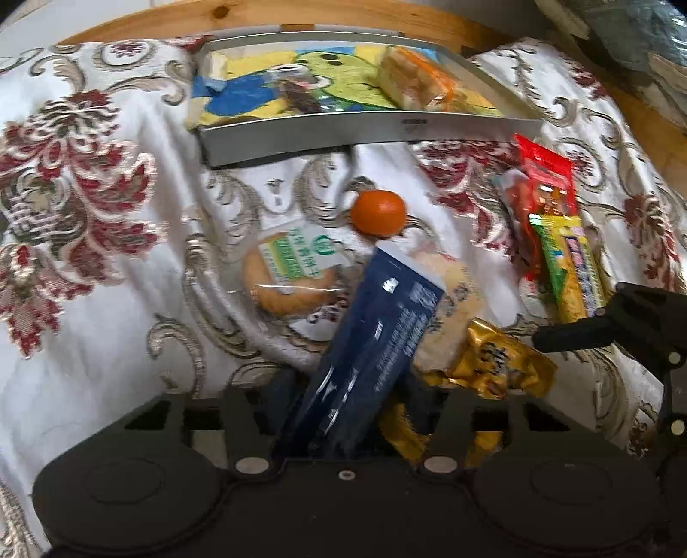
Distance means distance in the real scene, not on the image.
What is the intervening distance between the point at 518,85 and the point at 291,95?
12.61 inches

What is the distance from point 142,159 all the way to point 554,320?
312 millimetres

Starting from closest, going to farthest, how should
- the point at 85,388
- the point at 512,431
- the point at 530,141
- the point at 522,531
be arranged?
the point at 522,531 → the point at 512,431 → the point at 85,388 → the point at 530,141

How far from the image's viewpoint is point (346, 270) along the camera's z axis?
18.2cm

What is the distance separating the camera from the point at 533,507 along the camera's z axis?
1.63 inches

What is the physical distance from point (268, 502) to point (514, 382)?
0.492ft

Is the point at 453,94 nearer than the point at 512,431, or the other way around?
the point at 512,431

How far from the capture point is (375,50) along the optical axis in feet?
1.19

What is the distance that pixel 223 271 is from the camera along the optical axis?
0.538 feet

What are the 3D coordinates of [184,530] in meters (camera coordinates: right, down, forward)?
(-0.028, 0.040, 0.039)

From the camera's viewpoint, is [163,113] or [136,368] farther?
[163,113]

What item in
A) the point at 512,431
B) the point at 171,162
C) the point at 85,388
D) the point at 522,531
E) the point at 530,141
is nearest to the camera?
the point at 522,531

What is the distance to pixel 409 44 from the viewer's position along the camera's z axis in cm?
37.5

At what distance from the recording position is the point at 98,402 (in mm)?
115

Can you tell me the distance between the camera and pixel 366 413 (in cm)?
12.7

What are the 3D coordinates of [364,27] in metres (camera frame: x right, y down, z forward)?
(0.026, -0.389, 0.344)

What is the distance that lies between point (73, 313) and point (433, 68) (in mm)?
339

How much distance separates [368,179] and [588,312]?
201 mm

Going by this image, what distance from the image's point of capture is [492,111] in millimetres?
324

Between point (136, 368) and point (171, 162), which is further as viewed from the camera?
point (171, 162)

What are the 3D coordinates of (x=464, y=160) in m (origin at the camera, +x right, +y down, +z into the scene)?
(0.106, -0.120, 0.255)

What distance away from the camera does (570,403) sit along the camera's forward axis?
0.16m

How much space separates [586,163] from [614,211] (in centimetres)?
7.2
